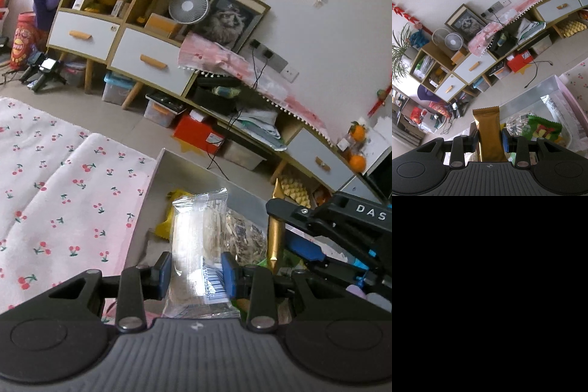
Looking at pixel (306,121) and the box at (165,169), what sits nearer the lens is the box at (165,169).
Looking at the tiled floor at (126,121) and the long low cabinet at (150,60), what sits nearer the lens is the long low cabinet.
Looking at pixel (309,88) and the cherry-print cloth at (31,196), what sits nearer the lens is the cherry-print cloth at (31,196).
